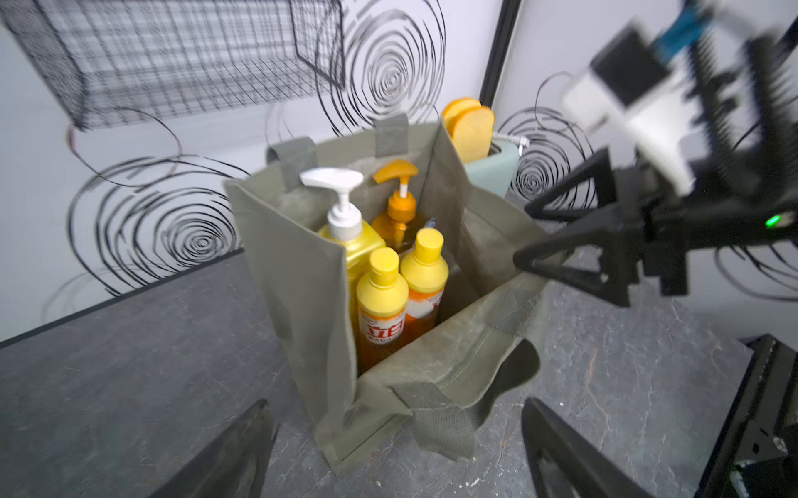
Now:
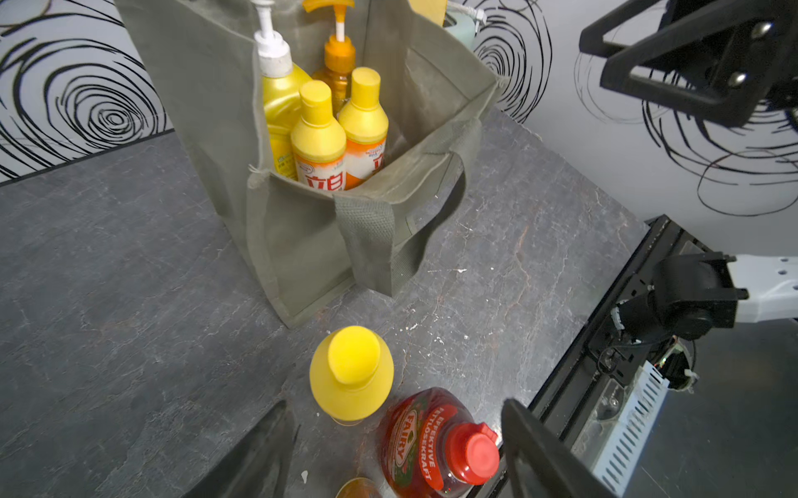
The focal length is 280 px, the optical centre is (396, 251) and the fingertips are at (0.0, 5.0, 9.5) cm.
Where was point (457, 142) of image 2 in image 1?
[526, 324]
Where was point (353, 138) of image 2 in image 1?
[415, 288]
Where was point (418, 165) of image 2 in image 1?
[484, 341]
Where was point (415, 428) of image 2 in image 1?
out of view
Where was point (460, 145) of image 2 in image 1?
[530, 328]
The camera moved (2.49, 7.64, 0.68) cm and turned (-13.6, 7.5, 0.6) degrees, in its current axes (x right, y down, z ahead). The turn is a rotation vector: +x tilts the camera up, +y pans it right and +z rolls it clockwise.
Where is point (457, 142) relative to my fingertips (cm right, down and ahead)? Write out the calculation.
Same point in image 1: (526, 324)
Lens distortion: small, but non-square pixels can throw off triangulation
Estimated depth ≈ 22.1 cm
Right of the camera ≈ 4.8 cm
Down from the camera ≈ -8.1 cm
From the fingertips = (right, down, depth) - fingertips = (4.8, -8.1, 22.1) - (0.0, 5.0, 9.5) = (4.8, -13.1, 12.6) cm
Would the fingertips close on that exact spot? no
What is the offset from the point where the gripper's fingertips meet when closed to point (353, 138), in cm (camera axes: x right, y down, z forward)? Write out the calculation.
Same point in image 1: (415, 288)
Lens distortion: small, but non-square pixels can throw off triangulation
Estimated depth ≈ 29.1 cm
Right of the camera ≈ -4.4 cm
Down from the camera ≈ -11.1 cm
From the fingertips = (right, down, depth) - fingertips = (-4.4, -11.1, 29.1) - (0.0, 5.0, 9.5) = (-4.4, -16.1, 19.6) cm
Would the fingertips close on that exact spot? no
